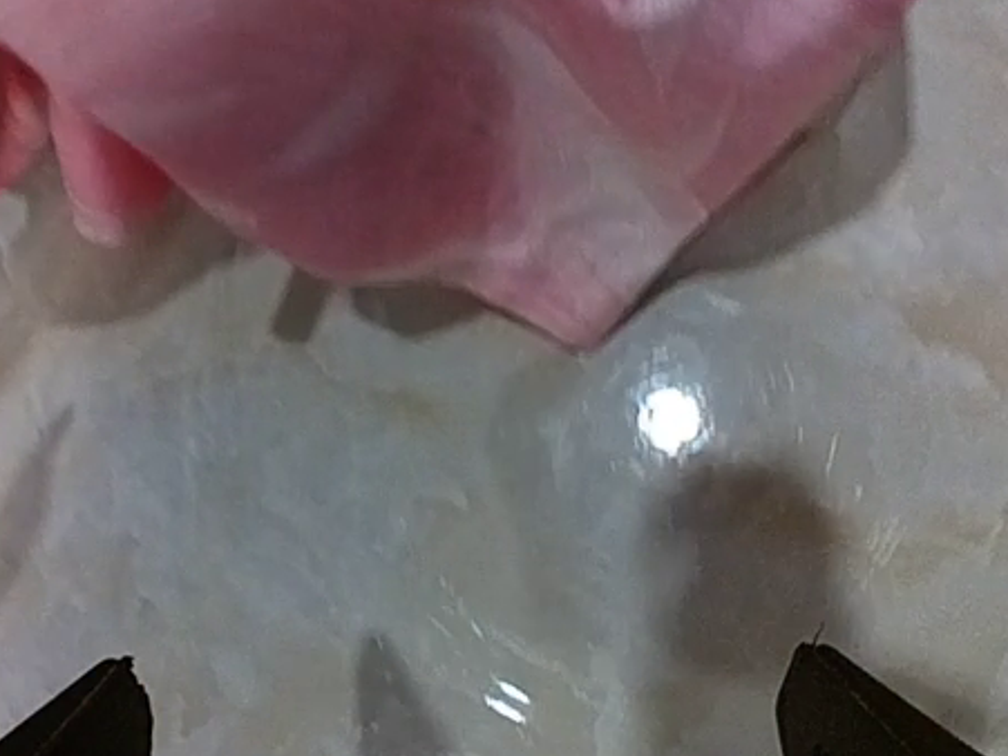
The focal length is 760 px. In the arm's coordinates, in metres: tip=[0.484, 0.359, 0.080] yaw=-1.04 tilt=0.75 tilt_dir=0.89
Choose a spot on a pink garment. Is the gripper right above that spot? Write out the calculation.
Pink garment: pixel (466, 34)
Where the gripper would land: (562, 634)
Gap right in the image ~ 0.006 m, after correcting for the viewing angle (in raw pixels, the point is left of the landing spot)
Gap up in the image ~ 0.093 m
Image right, in the arm's axes = (cos(yaw), sin(yaw)) = (cos(-1.04), sin(-1.04)) = (0.506, -0.862)
Image up, in the arm's axes = (-sin(yaw), cos(yaw)) = (0.862, 0.506)
Move = gap right * image right + gap up * image up = 0.006 * (0.506, -0.862) + 0.093 * (0.862, 0.506) = (0.083, 0.042) m
New position = tip + move = (0.484, 0.359) + (0.083, 0.042) = (0.567, 0.401) m
Length of the move = sqrt(0.083**2 + 0.042**2) = 0.093 m
Lined up (within 0.02 m)? 0.093 >= 0.02, so no
